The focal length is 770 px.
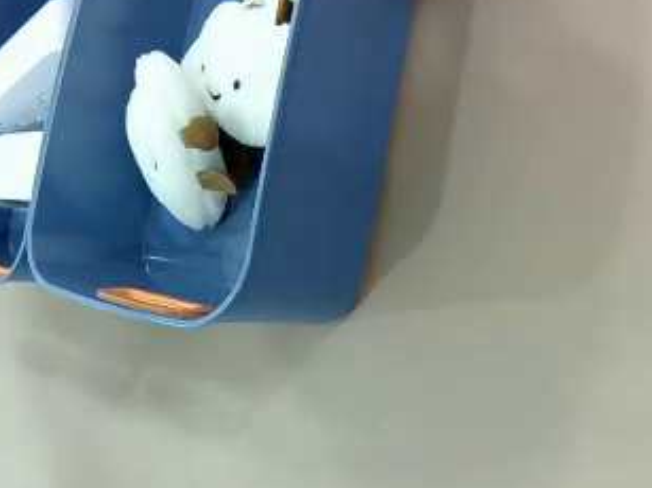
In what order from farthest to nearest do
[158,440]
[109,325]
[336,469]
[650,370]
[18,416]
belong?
1. [18,416]
2. [109,325]
3. [158,440]
4. [336,469]
5. [650,370]

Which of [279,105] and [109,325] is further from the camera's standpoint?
[109,325]

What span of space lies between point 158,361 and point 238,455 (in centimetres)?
9.8

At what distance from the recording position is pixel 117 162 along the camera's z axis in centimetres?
48.8

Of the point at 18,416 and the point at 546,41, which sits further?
the point at 18,416

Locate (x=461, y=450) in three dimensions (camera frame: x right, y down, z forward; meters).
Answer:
(0.065, 0.097, 0.350)

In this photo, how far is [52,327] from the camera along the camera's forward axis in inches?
23.36

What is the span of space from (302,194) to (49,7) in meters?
0.295

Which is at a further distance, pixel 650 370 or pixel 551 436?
pixel 551 436

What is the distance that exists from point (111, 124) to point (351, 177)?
0.191 meters

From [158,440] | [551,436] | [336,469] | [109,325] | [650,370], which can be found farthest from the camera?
[109,325]

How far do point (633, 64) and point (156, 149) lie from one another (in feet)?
0.832

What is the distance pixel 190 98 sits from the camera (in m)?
0.422

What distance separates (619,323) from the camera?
31.5 cm

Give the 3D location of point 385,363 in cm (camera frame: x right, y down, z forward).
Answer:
(3.1, 6.1, 38.7)

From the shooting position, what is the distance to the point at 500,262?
357mm

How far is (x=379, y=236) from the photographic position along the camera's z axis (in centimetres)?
40.2

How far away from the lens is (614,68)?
13.15 inches

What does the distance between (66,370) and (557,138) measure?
1.343ft

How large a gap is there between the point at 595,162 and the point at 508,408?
0.119m

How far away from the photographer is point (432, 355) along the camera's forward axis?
0.371m

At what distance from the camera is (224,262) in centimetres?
45.9

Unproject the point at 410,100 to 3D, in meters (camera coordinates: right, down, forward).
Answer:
(0.045, -0.077, 0.404)
